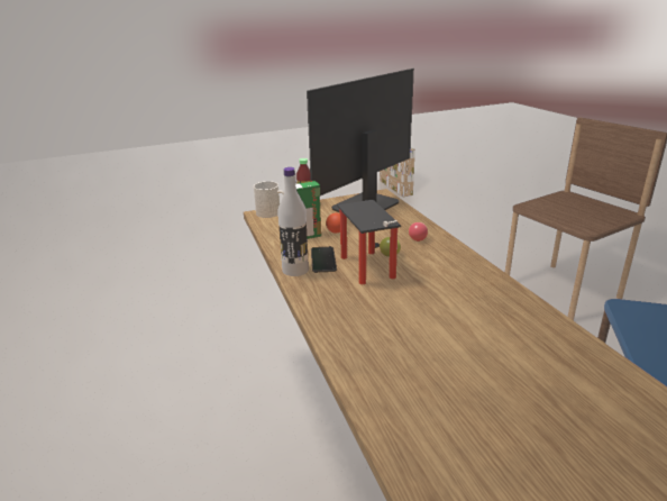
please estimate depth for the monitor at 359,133 ~1.63 meters
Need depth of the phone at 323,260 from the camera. ~1.41 meters
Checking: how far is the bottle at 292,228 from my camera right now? ~1.28 meters
